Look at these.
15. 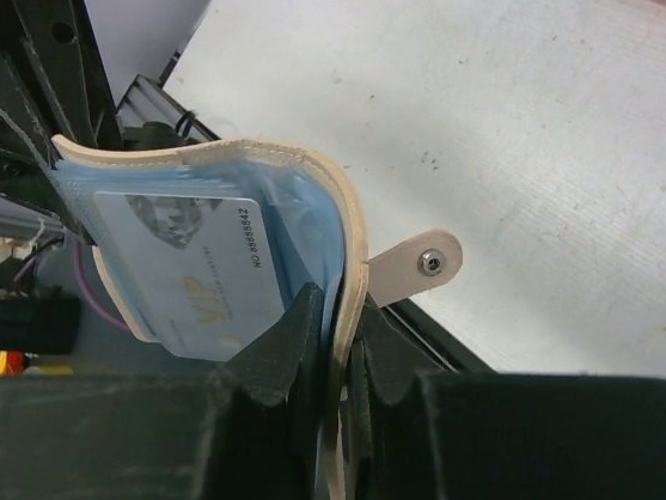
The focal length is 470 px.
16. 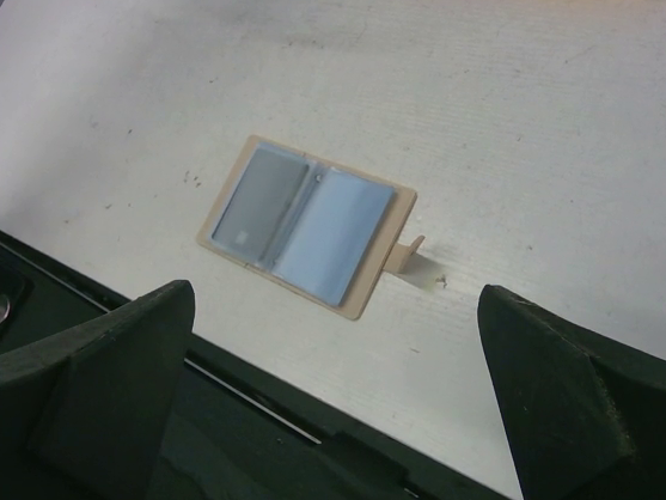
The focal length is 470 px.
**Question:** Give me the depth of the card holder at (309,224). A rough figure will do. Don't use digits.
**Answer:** Thirty-six centimetres

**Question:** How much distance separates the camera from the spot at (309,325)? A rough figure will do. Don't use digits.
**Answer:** Thirty-four centimetres

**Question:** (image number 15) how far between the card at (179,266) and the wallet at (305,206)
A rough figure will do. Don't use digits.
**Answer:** Six centimetres

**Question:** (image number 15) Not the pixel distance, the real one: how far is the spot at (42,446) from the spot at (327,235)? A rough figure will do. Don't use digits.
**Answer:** Eleven centimetres

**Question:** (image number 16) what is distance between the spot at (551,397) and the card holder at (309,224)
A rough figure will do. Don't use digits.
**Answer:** Twenty-eight centimetres

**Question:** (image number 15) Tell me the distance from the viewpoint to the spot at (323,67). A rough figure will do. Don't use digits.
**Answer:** Fifty-four centimetres

